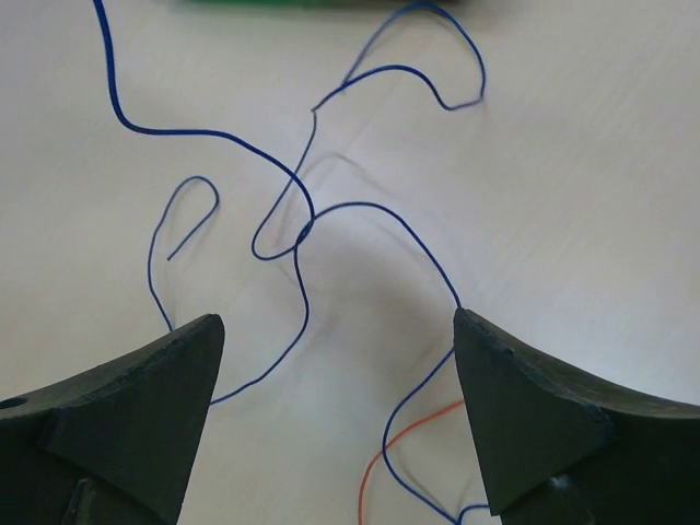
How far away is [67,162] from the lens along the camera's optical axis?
0.333 meters

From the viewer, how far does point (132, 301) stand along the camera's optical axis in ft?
0.976

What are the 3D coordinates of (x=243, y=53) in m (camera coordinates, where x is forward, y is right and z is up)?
(0.306, -0.078, 0.151)

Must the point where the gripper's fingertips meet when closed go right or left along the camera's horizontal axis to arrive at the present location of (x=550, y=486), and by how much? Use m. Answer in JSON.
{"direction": "right", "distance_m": 0.041}

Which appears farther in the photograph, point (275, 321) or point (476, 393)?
point (275, 321)

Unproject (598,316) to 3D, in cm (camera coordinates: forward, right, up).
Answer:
(22.3, 12.8, -2.7)

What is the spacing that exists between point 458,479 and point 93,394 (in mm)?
203

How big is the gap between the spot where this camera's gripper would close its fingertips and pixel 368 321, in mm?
106

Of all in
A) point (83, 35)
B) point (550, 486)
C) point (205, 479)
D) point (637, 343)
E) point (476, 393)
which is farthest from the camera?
point (83, 35)

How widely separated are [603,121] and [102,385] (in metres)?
0.264

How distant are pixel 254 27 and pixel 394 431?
0.941ft

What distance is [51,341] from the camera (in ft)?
1.019

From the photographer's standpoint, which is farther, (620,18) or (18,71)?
(18,71)

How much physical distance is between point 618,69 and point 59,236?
0.390 metres

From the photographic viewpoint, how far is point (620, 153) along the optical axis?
0.763 feet

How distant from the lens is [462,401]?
234 millimetres

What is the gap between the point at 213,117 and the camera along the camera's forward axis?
11.96 inches

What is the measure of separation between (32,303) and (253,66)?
0.241 meters

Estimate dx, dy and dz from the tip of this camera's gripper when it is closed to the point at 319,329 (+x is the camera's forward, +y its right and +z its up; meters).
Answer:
(0.111, -0.014, -0.019)

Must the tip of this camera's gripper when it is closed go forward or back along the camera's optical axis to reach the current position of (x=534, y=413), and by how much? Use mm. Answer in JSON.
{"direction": "back", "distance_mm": 65}

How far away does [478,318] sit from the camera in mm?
132

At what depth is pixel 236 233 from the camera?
285 mm

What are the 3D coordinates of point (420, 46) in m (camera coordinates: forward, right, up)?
(0.272, 0.043, 0.139)

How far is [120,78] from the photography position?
33.2 centimetres

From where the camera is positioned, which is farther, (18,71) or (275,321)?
(18,71)

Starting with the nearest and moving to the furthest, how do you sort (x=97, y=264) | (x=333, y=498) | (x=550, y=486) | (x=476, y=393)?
(x=550, y=486) < (x=476, y=393) < (x=333, y=498) < (x=97, y=264)
